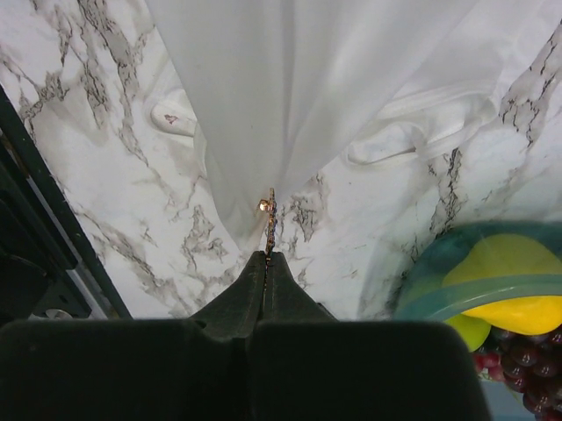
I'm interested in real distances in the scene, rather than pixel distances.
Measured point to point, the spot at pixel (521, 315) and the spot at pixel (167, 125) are 0.282 m apart.
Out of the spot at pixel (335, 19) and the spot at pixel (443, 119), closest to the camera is the spot at pixel (335, 19).
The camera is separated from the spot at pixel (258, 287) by 0.101 m.
